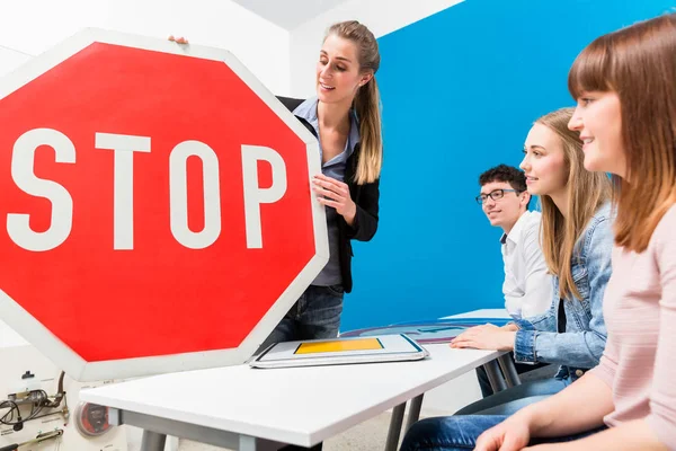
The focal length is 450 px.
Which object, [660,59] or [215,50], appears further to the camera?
[215,50]

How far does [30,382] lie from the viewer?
1841 mm

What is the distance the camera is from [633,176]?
1.92 ft

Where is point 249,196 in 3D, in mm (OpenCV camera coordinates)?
(-153, -50, 783)

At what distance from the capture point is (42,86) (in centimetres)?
66

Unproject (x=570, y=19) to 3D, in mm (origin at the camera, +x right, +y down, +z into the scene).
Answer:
(1100, -972, 2137)

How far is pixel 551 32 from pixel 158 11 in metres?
2.08

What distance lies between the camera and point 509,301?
197 centimetres

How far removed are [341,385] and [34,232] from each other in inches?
18.4

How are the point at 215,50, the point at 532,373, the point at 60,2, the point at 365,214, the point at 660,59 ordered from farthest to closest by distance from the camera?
the point at 60,2 → the point at 532,373 → the point at 365,214 → the point at 215,50 → the point at 660,59

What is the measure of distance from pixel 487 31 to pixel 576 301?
1.91m

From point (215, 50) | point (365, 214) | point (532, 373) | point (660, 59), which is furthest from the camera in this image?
point (532, 373)

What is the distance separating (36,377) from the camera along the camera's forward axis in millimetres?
1860

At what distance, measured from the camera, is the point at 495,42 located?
7.89 feet

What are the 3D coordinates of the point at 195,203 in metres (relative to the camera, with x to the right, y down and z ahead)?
(-0.23, -0.04, 0.74)

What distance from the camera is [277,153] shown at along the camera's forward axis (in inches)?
32.5

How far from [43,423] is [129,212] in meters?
1.65

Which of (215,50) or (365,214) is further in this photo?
(365,214)

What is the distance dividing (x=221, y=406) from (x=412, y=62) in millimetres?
2611

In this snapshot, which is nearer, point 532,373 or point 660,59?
point 660,59

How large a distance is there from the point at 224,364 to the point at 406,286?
79.6 inches

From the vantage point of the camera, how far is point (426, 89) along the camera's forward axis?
2.69m

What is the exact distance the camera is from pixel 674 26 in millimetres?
568
